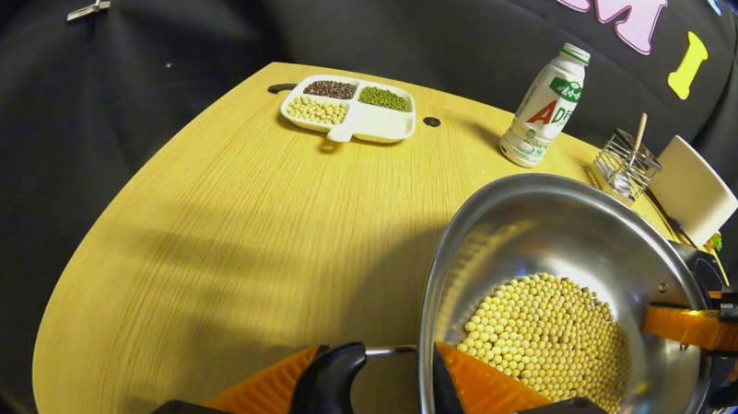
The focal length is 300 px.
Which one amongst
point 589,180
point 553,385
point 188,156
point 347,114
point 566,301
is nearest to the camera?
point 553,385

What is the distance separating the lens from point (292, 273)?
18.4cm

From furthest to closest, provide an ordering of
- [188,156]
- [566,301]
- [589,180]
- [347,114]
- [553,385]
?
1. [589,180]
2. [347,114]
3. [188,156]
4. [566,301]
5. [553,385]

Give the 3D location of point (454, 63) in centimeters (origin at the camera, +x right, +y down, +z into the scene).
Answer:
(16.3, -31.9, 49.2)

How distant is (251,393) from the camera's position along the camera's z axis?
0.08 m

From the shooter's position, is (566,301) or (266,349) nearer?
(266,349)

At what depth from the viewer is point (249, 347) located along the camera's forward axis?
14.1cm

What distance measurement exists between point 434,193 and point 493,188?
0.11m

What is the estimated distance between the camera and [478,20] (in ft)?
1.36

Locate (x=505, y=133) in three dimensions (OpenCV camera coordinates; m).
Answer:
(0.186, -0.116, 0.364)

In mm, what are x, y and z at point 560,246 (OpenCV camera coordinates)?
(164, 36, 212)

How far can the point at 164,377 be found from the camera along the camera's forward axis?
11.0 cm

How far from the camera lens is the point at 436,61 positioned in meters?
0.49

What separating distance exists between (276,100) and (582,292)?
0.43 metres

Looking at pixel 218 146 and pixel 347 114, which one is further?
pixel 347 114

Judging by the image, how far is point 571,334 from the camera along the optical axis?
0.17m

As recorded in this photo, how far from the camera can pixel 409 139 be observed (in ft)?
1.12

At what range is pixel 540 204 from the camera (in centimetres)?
19.1

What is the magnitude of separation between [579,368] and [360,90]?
17.08 inches

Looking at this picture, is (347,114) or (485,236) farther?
(347,114)

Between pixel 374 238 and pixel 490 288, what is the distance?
0.319 ft

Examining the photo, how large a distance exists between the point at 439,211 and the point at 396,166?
2.84 inches

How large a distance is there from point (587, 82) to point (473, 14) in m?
0.31
